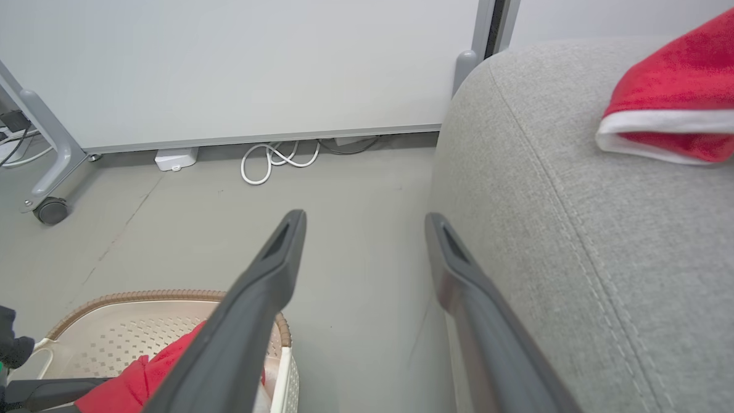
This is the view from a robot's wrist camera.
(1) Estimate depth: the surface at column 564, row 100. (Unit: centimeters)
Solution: Roughly 22.6cm.
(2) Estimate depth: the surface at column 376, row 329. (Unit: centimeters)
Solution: Roughly 46.1cm.
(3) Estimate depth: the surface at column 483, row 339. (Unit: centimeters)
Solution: Roughly 6.2cm.
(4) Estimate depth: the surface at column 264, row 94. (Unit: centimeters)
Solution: Roughly 63.4cm.
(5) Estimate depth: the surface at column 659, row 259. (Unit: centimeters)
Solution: Roughly 13.2cm.
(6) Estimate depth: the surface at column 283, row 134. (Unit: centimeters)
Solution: Roughly 70.9cm.
